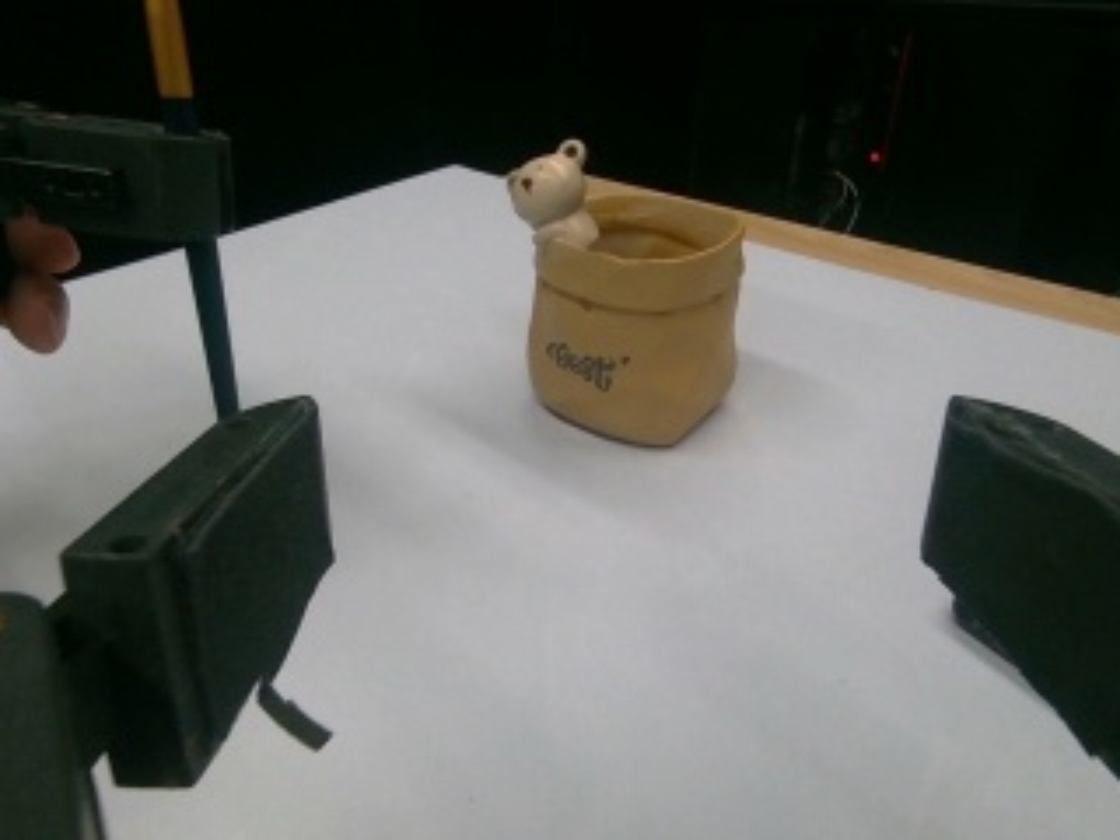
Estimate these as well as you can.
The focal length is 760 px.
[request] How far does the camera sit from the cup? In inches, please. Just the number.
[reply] 10.5
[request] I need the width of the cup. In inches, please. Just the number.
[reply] 2.9
